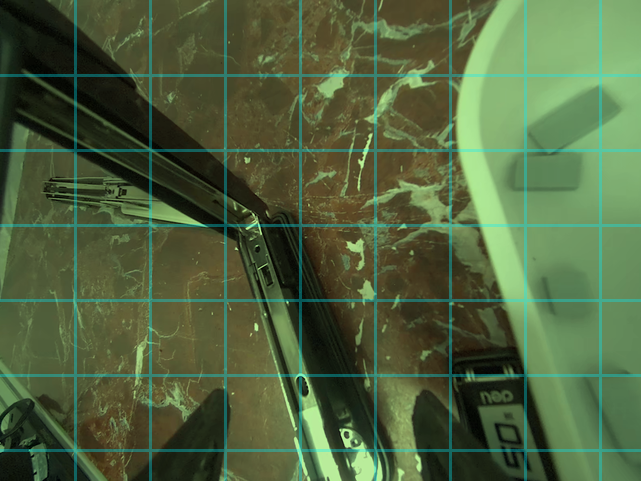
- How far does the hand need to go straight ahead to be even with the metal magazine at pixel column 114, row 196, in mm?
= 172
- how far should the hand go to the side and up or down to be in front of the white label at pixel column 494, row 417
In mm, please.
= 61 to the right, 3 down
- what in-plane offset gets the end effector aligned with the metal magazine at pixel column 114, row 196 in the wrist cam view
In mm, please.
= 173 to the left, 16 up
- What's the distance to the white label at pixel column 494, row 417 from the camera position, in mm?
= 93
